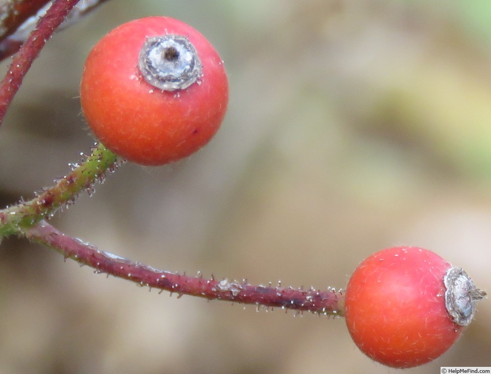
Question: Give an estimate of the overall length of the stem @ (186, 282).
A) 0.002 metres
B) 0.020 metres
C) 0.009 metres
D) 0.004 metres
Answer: B

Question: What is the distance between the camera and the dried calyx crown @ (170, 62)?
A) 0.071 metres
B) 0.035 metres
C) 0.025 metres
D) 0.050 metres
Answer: B

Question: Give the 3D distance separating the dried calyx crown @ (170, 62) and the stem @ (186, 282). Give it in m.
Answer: 0.015 metres.

